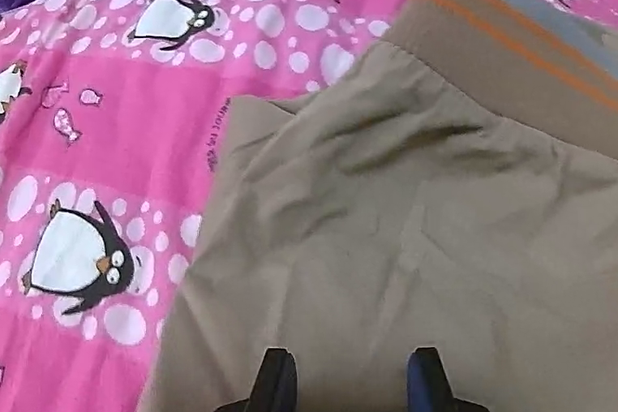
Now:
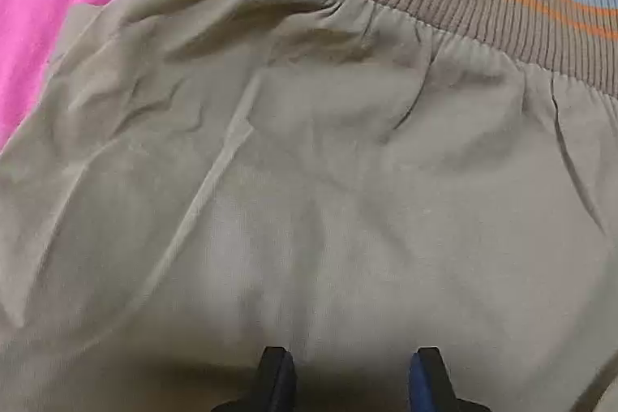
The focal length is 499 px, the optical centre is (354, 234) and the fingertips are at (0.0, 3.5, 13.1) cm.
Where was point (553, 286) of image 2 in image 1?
out of view
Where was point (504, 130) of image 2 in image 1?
out of view
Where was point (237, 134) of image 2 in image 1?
[412, 238]
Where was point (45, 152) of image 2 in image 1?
[241, 253]
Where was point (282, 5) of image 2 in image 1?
[451, 128]
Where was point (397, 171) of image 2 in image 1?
[540, 264]
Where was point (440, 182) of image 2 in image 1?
[574, 278]
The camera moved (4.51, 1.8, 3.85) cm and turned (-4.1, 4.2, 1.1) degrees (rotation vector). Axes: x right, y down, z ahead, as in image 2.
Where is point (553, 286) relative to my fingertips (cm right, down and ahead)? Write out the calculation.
In image 1: out of view, so can't triangulate
Depth by eye ≈ 13.5 cm
Right of the camera ≈ 5.7 cm
Down from the camera ≈ 1.5 cm
From the fingertips = (right, down, depth) - fingertips = (5.7, 1.5, 13.5) - (0.0, 3.5, 13.1) = (5.7, -2.0, 0.4) cm
Between the fingers? no
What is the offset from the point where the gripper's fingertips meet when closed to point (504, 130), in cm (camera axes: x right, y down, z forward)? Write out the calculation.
In image 1: out of view, so can't triangulate
Depth by eye ≈ 15.5 cm
Right of the camera ≈ 4.9 cm
Down from the camera ≈ -3.4 cm
From the fingertips = (right, down, depth) - fingertips = (4.9, -3.4, 15.5) - (0.0, 3.5, 13.1) = (4.9, -6.9, 2.4) cm
Between the fingers? no
